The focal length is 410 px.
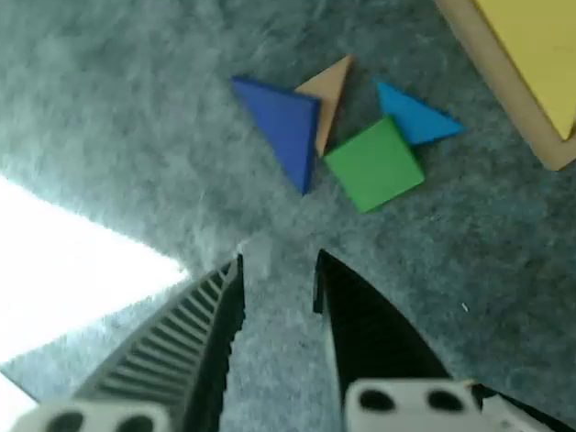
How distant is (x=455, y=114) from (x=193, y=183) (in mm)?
138

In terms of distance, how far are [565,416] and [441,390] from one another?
0.210 metres

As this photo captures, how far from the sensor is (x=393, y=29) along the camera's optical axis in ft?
0.639

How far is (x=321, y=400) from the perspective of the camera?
24.3 centimetres

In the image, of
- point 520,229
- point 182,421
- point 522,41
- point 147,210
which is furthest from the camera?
point 147,210

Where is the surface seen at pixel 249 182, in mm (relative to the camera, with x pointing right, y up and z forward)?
(-21, 18, 221)

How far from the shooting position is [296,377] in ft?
0.794

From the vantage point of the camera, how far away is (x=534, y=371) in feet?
0.730

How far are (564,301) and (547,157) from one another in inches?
3.01

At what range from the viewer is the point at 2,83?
0.752 ft

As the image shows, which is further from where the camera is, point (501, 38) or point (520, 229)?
point (520, 229)

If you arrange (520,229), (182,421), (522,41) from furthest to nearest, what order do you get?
1. (520,229)
2. (522,41)
3. (182,421)

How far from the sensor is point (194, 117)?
218 millimetres

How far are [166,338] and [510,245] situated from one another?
0.595ft

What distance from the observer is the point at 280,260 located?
0.748ft

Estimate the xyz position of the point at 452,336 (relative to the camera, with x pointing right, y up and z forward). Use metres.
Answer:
(0.089, -0.065, 0.224)

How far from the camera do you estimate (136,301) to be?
24.6 centimetres

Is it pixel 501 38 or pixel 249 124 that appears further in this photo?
pixel 249 124

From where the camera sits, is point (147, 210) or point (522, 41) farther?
point (147, 210)

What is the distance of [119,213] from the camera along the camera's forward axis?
0.235 metres

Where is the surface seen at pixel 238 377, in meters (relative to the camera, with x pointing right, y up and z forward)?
(-0.030, -0.096, 0.247)

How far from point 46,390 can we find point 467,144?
0.960 feet
